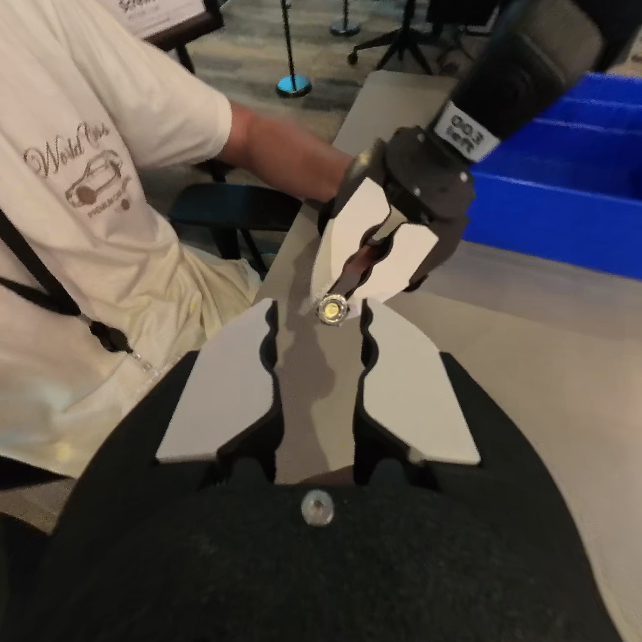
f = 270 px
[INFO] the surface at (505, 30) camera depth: 0.12m
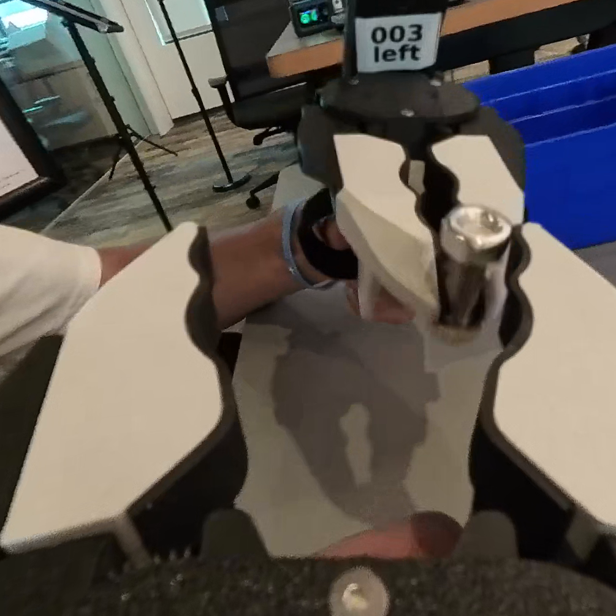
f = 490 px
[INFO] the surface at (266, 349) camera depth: 0.39m
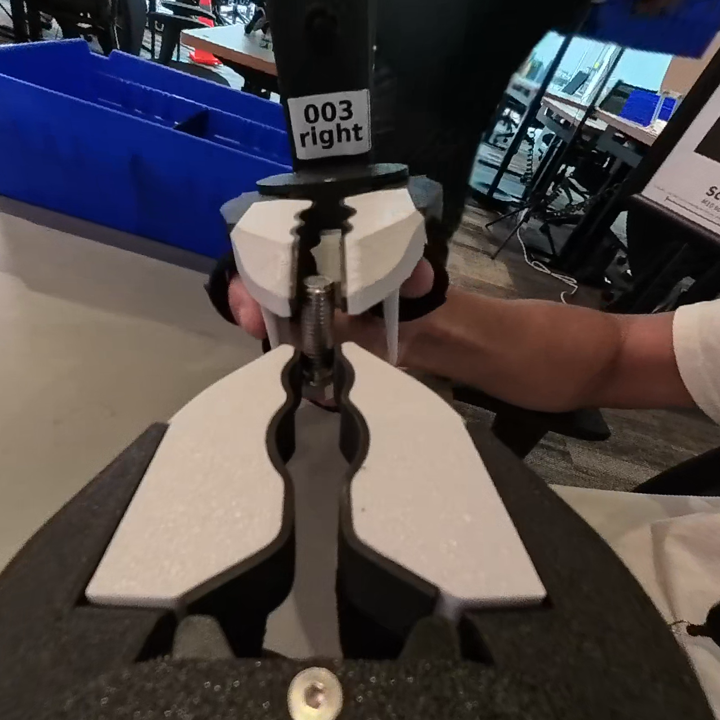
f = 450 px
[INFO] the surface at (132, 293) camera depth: 0.34m
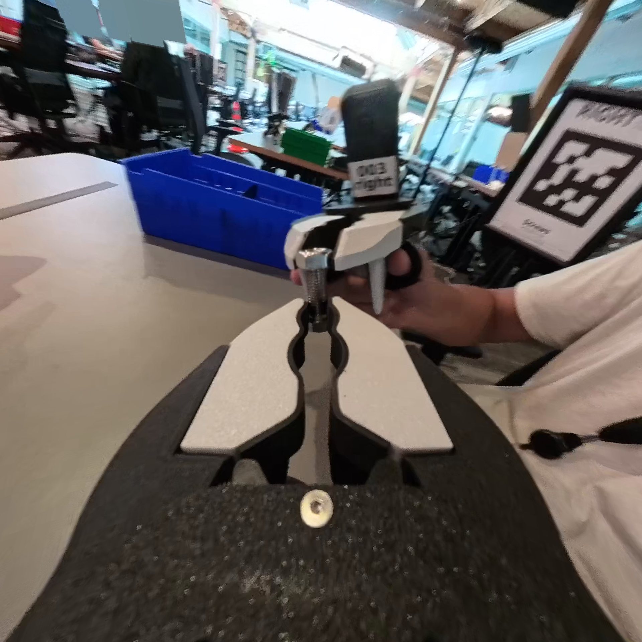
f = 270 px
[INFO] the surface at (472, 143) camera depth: 4.59m
